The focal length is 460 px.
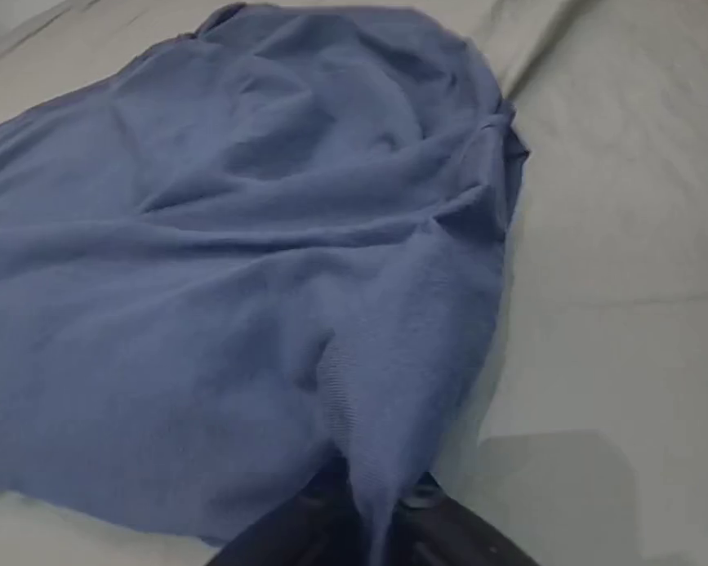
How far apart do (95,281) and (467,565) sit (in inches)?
7.42

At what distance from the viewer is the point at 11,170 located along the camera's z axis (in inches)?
11.68

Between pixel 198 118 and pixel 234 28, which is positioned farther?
pixel 234 28

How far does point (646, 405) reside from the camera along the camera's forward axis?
12.1 cm

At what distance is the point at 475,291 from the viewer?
14.9 centimetres

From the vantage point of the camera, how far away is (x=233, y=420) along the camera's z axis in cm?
13.7

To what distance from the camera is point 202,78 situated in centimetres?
28.3

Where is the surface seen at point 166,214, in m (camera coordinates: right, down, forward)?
(-0.086, -0.031, 0.201)

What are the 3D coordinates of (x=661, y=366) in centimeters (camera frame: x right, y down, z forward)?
(9.9, 2.8, 12.7)

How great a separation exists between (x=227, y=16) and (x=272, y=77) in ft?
0.373

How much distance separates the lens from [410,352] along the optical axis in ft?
0.420

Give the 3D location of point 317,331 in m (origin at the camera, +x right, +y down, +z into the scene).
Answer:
(-0.012, 0.016, 0.149)

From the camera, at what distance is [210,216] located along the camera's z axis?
0.643 feet

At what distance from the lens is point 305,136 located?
0.732 feet

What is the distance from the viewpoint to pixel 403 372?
12.4 cm

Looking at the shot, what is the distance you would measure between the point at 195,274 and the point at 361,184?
7.7 centimetres

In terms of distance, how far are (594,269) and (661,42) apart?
0.765 feet

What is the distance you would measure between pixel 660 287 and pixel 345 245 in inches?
4.69

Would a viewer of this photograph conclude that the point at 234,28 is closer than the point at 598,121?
No

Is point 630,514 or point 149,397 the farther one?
point 149,397

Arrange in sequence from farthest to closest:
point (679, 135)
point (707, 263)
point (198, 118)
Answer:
point (198, 118) > point (679, 135) > point (707, 263)

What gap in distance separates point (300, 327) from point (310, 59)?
194mm

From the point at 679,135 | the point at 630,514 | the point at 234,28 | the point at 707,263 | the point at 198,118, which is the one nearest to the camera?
the point at 630,514
